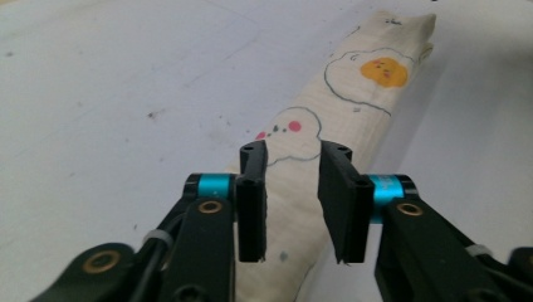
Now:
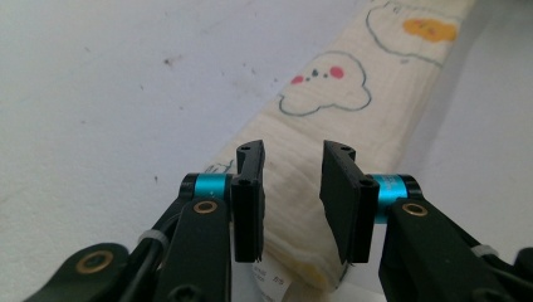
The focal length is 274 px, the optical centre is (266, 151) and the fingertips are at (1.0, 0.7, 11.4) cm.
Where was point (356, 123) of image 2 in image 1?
[309, 172]
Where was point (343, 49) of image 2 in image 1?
[302, 104]
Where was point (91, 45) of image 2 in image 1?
[83, 100]
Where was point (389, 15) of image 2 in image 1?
[346, 64]
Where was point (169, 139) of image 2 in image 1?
[149, 189]
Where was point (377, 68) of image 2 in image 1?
[331, 118]
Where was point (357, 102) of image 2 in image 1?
[311, 152]
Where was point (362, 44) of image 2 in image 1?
[319, 97]
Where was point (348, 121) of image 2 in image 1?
[302, 170]
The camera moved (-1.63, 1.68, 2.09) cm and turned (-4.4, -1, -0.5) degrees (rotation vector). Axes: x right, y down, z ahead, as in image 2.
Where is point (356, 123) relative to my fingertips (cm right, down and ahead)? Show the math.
Same point in image 1: (309, 172)
Lens distortion: small
Without the rotation = (309, 172) rotated by (4.4, 1, 0.5) degrees = (314, 151)
Shift in x = 314 - 356 = -42 px
Pixels from centre = 314 - 266 = 48 px
Depth = (focal length * move right - pixels from centre * move ahead) / shift = (274 * (-1.63) - 48 * 2.09) / (-42) = (-446.62 - 100.32) / (-42) = -546.94 / (-42) = 13.0 cm
Right of the camera = (x - centre x) * depth / focal length = (356 - 266) * 13.0 / 274 = 4.3 cm
Down from the camera = (y - centre y) * depth / focal length = (123 - 151) * 13.0 / 274 = -1.3 cm
From the fingertips = (right, down, depth) - fingertips = (4.3, -1.3, 13.0) - (1.0, 0.7, 11.4) = (3.3, -2.0, 1.6) cm
Between the fingers? no
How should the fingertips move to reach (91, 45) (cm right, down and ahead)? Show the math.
Same point in image 1: (83, 100)
Lens distortion: small
Without the rotation = (83, 100) rotated by (4.4, 1, 0.5) degrees = (87, 77)
Shift in y = 77 - 45 = 32 px
Pixels from centre = 77 - 151 = -74 px
Depth = (focal length * move down - pixels from centre * move ahead) / shift = (274 * 1.68 - (-74) * 2.09) / 32 = (460.32 - (-154.66)) / 32 = 614.98 / 32 = 19.2 cm
Right of the camera ≈ -12.5 cm
Down from the camera ≈ -7.5 cm
From the fingertips = (right, down, depth) - fingertips = (-12.5, -7.5, 19.2) - (1.0, 0.7, 11.4) = (-13.5, -8.2, 7.8) cm
Between the fingers? no
